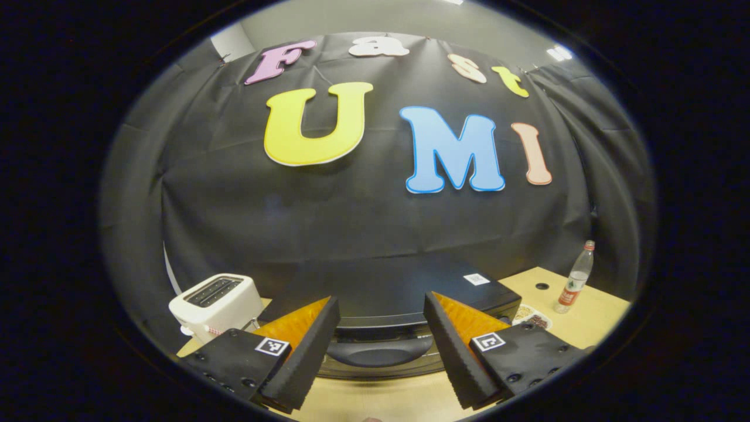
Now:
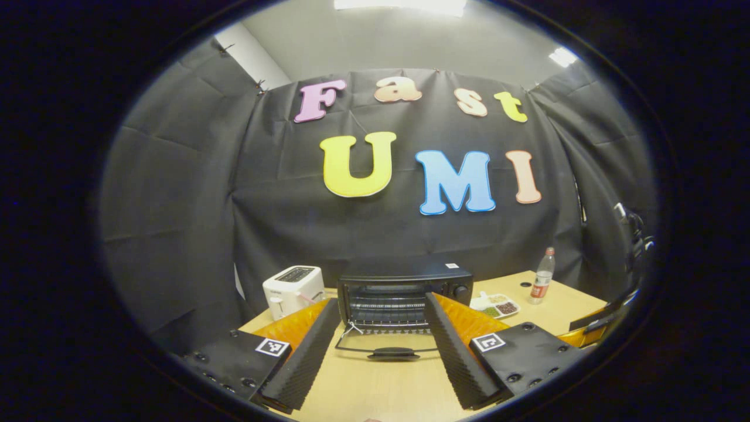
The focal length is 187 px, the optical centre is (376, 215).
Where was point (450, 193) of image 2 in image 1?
[448, 164]
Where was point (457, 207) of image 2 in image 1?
[458, 184]
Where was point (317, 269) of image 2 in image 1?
[248, 281]
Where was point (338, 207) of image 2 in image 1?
[286, 185]
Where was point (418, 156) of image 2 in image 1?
[403, 112]
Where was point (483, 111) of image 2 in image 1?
[481, 78]
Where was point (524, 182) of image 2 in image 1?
[534, 159]
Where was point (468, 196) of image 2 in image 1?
[472, 170]
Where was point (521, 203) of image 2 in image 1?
[532, 184]
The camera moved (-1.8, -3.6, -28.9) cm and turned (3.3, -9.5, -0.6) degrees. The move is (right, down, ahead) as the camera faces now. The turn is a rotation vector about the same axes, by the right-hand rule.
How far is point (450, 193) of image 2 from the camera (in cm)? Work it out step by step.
Match in image 1: (448, 164)
Lens distortion: too large to triangulate
Depth by eye ~ 78.4 cm
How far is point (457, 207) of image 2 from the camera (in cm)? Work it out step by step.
Match in image 1: (458, 184)
Lens distortion: small
Corrected for the turn = (458, 184) rotated by (-3.3, 9.5, 0.6) degrees = (498, 194)
Disparity in x = 498 - 457 = 41 px
Pixels from centre = 498 - 376 = 122 px
Depth = (focal length * move right - pixels from centre * move ahead) / disparity = (187 * (-1.8) - 122 * (-28.9)) / 41 = (-336.6 - (-3525.8)) / 41 = 3189.2 / 41 = 77.8 cm
